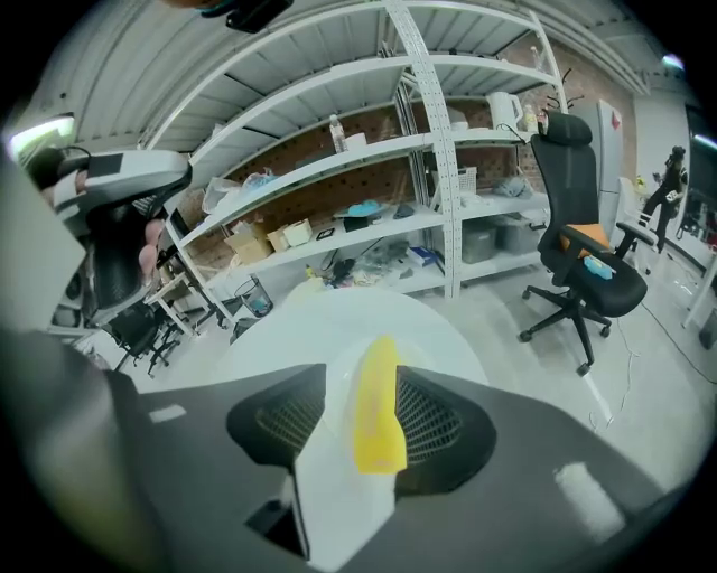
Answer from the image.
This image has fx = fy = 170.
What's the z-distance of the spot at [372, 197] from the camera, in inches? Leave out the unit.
52.2
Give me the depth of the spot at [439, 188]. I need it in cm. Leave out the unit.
73.0
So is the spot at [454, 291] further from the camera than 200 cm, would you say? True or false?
False
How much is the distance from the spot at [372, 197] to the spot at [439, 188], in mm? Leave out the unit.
709
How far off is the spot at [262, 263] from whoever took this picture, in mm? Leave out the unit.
1025
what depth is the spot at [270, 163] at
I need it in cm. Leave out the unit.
117.3
